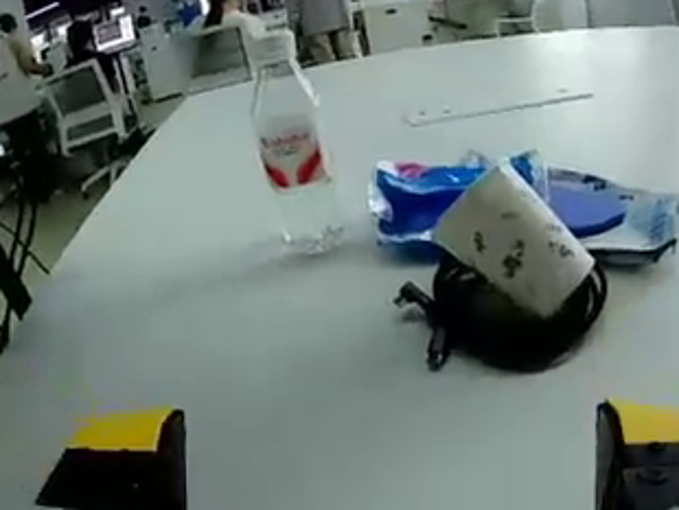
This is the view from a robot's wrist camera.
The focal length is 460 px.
Edge to edge, the paper cup at column 500, row 228 spans 5 cm.
The distance from the camera to the paper cup at column 500, row 228 is 24 cm.
